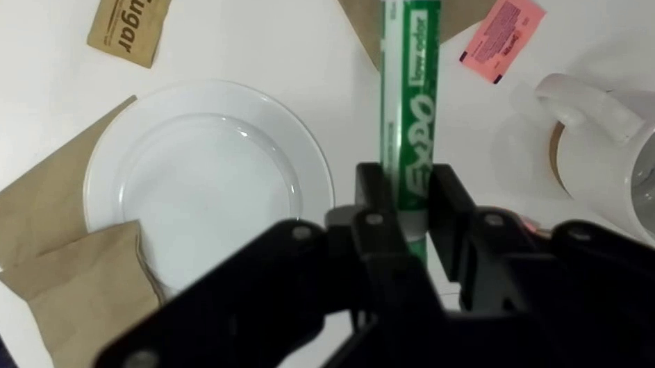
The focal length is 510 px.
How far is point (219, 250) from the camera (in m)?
0.388
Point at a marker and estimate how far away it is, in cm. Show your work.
Location: (410, 64)
Edges: (380, 98), (436, 99)
Span in the image = sqrt((436 - 380)^2 + (99 - 98)^2) = 56 px
True span: about 1.7 cm
Distance = focal length * true span / span in the image = 510 * 1.7 / 56 = 15.5 cm
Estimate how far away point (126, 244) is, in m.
0.380
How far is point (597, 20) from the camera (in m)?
0.367
